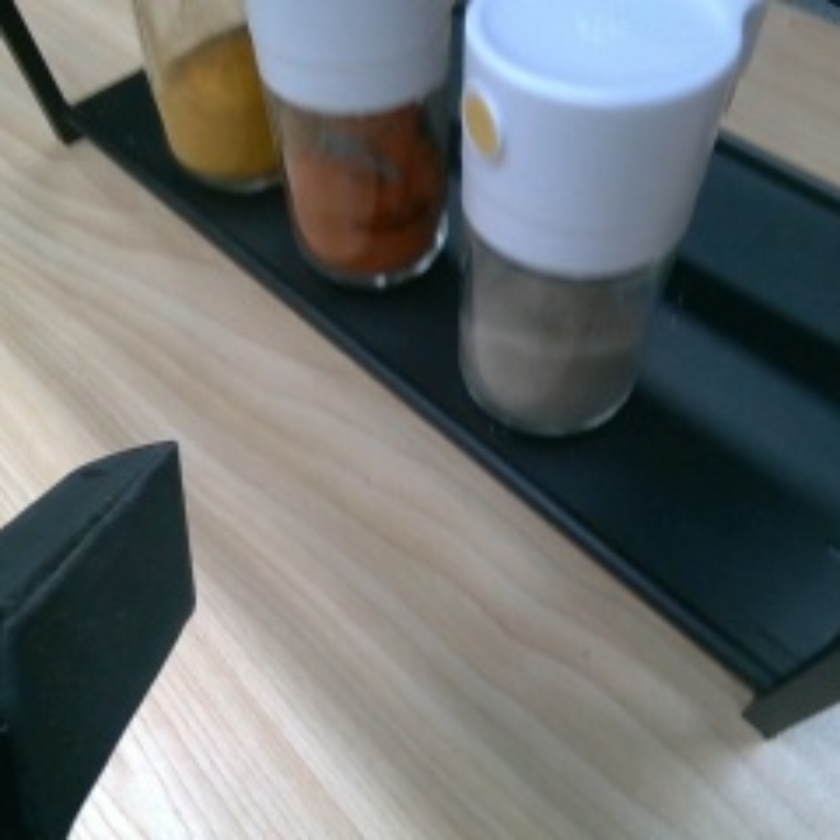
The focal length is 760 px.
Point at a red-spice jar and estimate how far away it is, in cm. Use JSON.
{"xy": [355, 54], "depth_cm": 20.8}
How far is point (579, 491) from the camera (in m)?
0.25
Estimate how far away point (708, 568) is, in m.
0.23
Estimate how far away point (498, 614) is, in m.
0.24
